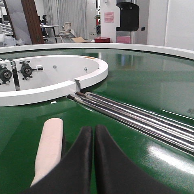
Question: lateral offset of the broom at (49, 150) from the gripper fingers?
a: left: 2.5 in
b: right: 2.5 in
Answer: a: left: 2.5 in

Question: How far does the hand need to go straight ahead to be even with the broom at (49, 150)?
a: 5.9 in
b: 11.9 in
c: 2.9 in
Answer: a: 5.9 in

